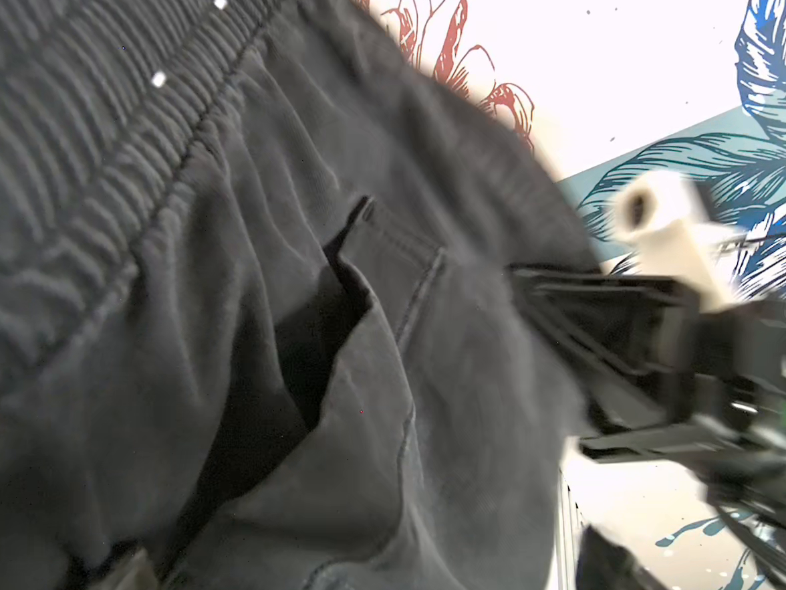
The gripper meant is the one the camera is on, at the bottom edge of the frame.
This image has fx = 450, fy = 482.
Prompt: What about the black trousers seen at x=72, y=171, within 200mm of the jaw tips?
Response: Yes

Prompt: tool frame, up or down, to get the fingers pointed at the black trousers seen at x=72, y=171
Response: Up

